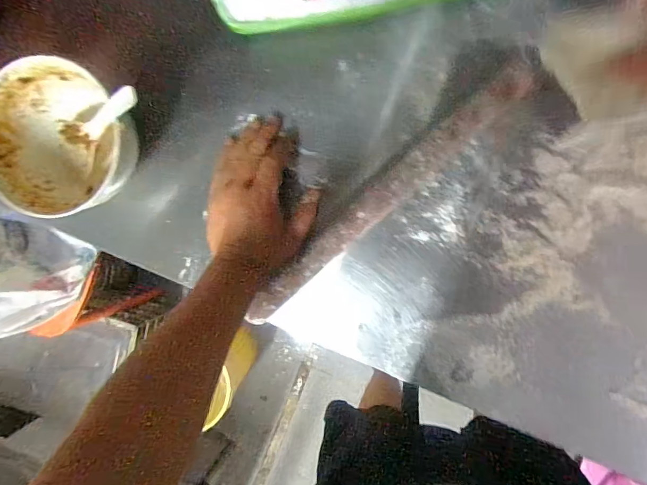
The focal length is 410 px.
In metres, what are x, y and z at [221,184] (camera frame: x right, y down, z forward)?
(-0.110, -0.062, 0.455)

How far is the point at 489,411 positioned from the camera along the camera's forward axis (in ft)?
1.496

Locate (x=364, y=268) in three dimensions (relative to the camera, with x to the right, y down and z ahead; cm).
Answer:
(4.5, 2.8, 44.9)

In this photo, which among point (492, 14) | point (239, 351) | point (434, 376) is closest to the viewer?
point (492, 14)

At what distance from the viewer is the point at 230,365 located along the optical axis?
134.6 centimetres

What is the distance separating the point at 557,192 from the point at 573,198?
1.9 cm

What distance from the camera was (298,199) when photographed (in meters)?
0.454

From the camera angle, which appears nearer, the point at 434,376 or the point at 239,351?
the point at 434,376

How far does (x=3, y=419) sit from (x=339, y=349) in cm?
143.6

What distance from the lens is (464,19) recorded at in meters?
0.411

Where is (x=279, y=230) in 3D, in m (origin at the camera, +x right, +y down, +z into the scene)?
(-0.047, -0.013, 0.446)

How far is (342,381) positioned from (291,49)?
1.177m

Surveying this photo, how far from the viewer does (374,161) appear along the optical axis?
45.3 centimetres

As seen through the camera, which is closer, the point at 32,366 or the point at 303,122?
the point at 303,122

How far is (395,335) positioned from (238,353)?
0.984 metres

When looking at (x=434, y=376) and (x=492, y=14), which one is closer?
(x=492, y=14)

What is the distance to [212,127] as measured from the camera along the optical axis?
0.534 metres

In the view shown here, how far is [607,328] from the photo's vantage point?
430 mm

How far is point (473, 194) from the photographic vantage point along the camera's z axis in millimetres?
439

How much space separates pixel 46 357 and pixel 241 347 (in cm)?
60.1

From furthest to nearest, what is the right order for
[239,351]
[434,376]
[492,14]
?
[239,351], [434,376], [492,14]

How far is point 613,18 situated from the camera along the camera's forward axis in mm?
278

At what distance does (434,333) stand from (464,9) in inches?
13.49
